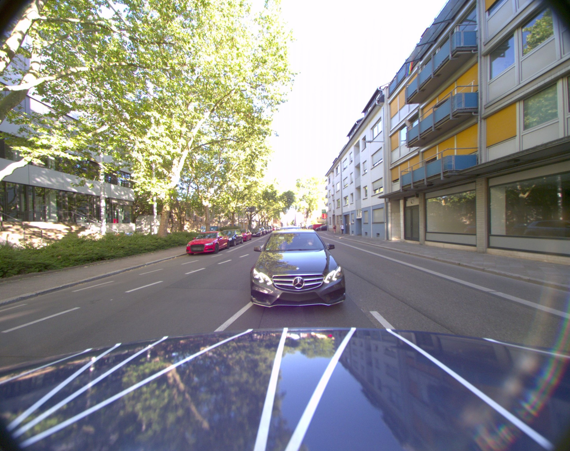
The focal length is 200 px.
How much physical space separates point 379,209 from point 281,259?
17531mm

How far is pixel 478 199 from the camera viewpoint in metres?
9.13

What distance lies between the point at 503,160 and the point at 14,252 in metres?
19.2

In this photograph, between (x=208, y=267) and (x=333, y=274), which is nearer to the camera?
(x=333, y=274)

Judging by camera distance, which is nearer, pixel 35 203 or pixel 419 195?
pixel 419 195

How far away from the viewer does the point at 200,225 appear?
5404 centimetres

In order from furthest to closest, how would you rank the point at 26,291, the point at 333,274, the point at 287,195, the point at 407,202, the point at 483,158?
1. the point at 287,195
2. the point at 407,202
3. the point at 483,158
4. the point at 26,291
5. the point at 333,274

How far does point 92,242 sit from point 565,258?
19.2 meters

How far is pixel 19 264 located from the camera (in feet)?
21.7

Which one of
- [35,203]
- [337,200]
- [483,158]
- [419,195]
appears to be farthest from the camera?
[337,200]

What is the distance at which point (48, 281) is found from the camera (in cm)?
680

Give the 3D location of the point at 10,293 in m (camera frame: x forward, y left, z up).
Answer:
(5.58, 7.70, -1.82)

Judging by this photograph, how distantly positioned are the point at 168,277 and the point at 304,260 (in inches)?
219

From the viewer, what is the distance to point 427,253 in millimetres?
10372

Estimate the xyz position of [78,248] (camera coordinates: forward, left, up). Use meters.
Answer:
(9.27, 9.63, -0.97)

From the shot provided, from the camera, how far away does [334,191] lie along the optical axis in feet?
131

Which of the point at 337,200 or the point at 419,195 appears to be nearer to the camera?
the point at 419,195

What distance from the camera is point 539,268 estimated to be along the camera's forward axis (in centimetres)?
654

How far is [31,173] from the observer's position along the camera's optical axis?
1675 centimetres

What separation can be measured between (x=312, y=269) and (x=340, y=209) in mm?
31533

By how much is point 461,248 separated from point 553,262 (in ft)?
11.7

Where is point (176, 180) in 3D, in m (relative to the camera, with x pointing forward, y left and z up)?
(15.00, 8.21, 3.51)

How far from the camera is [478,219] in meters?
9.16
